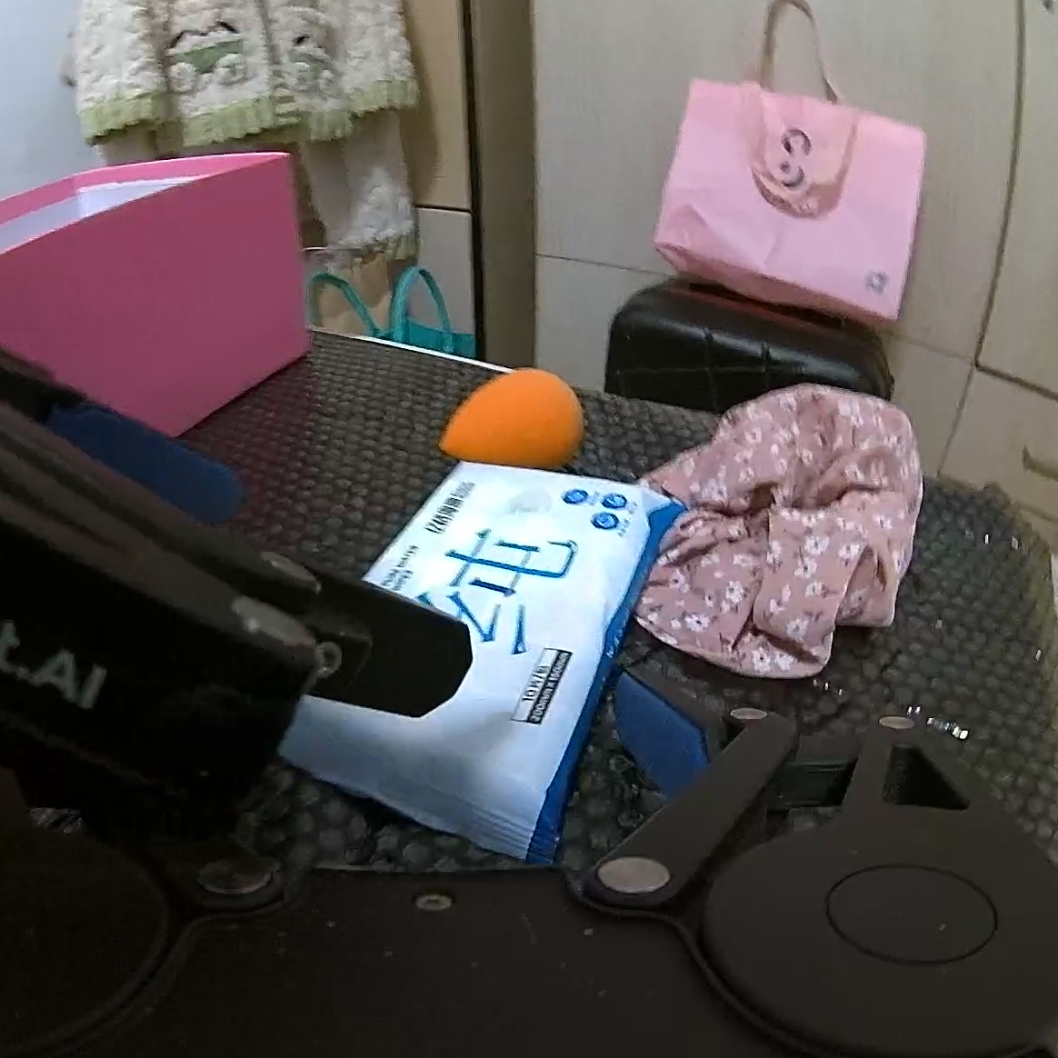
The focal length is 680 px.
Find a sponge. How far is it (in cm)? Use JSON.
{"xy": [520, 420], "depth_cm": 23.5}
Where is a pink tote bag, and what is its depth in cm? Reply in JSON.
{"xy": [793, 198], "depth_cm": 65.5}
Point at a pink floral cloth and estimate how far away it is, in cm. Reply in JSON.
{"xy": [793, 539], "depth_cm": 16.7}
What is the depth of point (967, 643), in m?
0.170
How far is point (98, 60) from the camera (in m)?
0.692
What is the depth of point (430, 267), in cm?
128.9
